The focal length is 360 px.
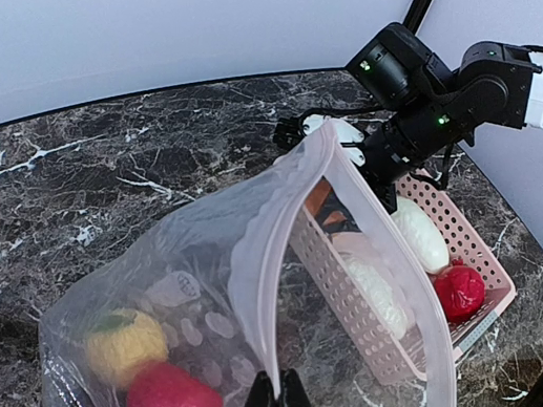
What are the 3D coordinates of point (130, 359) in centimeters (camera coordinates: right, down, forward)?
(-11.0, 12.3, 25.0)

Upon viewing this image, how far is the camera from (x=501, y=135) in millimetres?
661

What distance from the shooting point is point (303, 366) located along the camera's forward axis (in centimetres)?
35.9

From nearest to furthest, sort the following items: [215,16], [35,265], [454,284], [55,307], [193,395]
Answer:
[193,395] → [55,307] → [35,265] → [454,284] → [215,16]

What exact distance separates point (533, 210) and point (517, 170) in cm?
9.3

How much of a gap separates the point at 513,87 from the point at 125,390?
15.56 inches

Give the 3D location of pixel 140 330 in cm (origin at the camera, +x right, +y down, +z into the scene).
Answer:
(-10.5, 10.3, 26.4)

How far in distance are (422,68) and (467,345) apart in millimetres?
278

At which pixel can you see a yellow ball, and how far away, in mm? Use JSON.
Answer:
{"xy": [126, 345], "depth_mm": 255}

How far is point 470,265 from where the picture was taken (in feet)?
1.423

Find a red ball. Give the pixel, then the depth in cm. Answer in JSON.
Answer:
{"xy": [175, 405], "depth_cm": 21.7}

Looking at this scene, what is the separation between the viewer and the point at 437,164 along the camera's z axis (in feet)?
2.061

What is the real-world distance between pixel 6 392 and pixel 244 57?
0.645 metres

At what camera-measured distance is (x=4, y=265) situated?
338mm

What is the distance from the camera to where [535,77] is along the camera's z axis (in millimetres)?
221

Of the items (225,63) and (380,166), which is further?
(225,63)

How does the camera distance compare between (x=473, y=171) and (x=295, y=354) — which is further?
(x=473, y=171)

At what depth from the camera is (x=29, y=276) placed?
1.121 ft

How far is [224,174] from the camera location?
49.6cm
